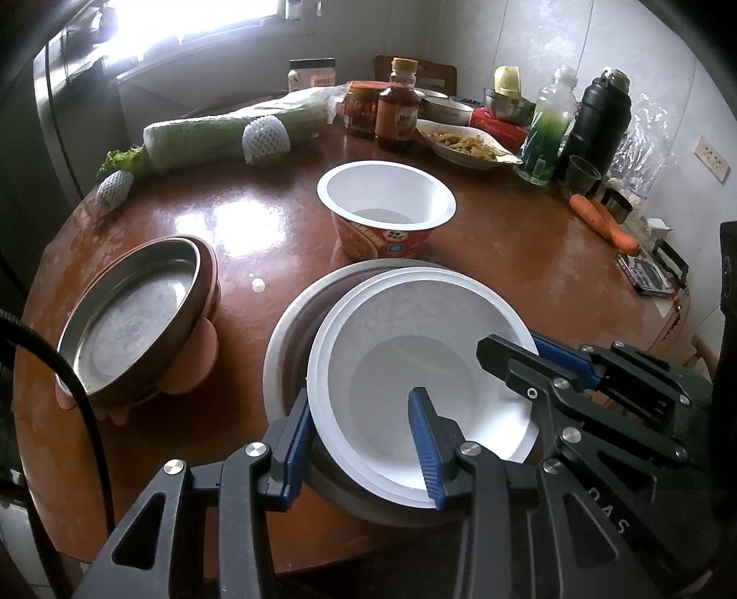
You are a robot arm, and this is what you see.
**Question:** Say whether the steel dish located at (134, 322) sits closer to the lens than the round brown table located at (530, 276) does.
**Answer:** yep

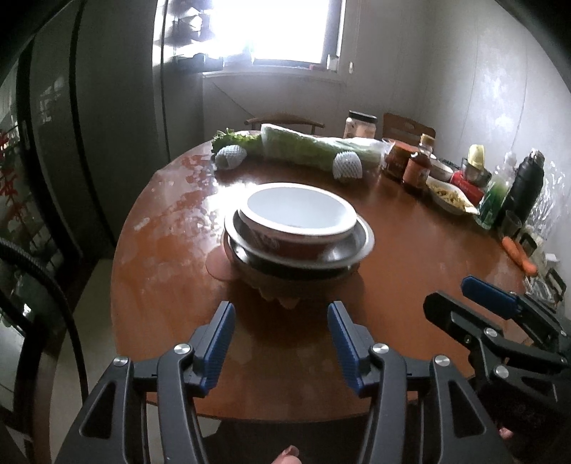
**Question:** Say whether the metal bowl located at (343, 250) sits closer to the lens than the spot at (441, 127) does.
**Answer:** yep

